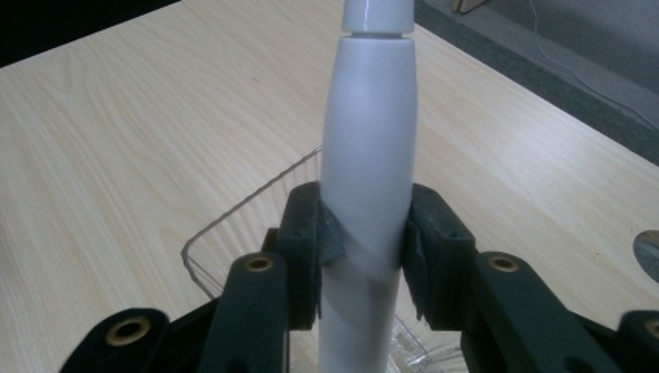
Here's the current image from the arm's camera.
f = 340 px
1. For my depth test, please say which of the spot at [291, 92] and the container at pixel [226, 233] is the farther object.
the spot at [291, 92]
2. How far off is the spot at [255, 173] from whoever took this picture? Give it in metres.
roughly 0.278 metres
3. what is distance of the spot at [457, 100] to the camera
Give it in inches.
roughly 12.9 inches
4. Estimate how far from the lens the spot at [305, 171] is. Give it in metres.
roughly 0.279 metres
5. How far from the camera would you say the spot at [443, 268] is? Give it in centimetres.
roughly 7.5 centimetres
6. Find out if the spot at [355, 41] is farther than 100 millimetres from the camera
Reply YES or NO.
NO
